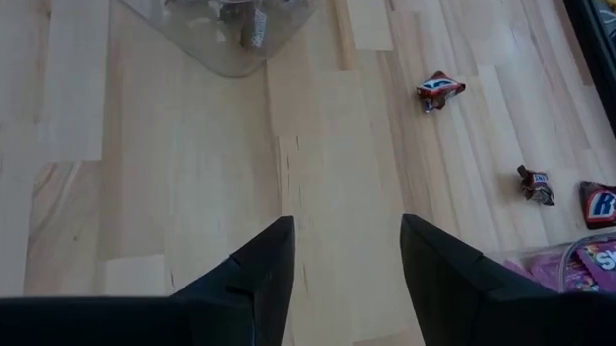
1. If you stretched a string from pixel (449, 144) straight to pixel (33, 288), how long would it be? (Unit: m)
About 0.362 metres.
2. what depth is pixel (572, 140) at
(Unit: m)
0.348 metres.
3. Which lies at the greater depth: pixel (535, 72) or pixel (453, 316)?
Pixel (535, 72) is deeper.
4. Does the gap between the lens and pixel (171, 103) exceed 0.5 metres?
no
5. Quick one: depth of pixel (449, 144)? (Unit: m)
About 0.318 metres.
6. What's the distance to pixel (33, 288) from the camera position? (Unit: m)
Around 0.224 metres.
